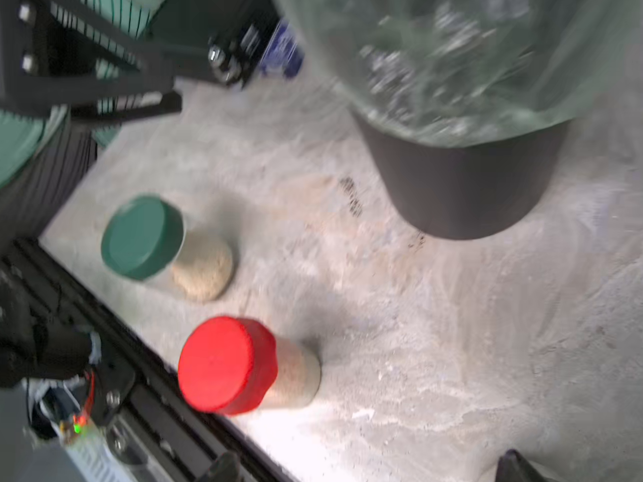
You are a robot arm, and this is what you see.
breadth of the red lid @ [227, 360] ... 7.6 cm
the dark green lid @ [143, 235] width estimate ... 7.5 cm
